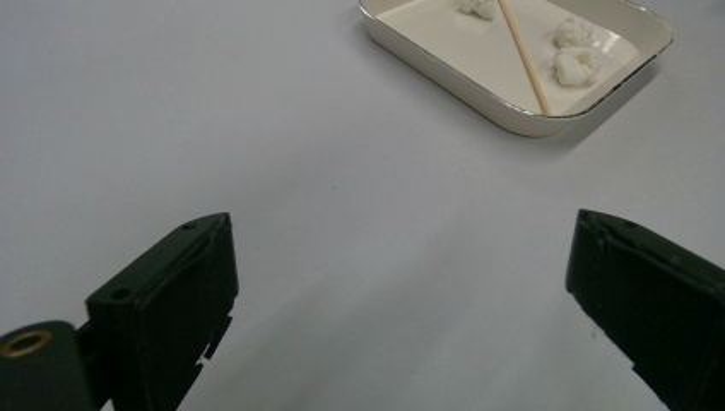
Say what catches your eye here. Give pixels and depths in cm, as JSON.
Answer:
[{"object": "skewer", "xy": [522, 53], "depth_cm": 22.5}]

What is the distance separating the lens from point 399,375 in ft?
0.387

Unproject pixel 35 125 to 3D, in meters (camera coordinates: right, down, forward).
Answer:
(-0.153, -0.037, 0.172)

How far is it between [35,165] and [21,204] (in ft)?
0.070

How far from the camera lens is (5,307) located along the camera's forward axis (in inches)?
4.86

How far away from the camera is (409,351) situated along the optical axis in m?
0.123

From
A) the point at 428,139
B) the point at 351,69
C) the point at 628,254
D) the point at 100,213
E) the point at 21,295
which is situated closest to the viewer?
the point at 628,254

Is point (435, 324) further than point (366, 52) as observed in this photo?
No

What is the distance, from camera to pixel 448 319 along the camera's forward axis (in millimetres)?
130

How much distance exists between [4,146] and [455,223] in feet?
0.659

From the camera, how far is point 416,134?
18.3 cm

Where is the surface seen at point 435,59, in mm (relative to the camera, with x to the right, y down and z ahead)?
(37, -74, 188)

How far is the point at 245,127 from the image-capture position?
0.179m

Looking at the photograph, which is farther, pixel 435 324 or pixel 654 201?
pixel 654 201

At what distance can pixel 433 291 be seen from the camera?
0.135m

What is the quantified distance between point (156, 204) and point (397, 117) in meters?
0.118

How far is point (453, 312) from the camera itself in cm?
13.1

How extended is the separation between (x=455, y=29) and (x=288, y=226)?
6.88 inches
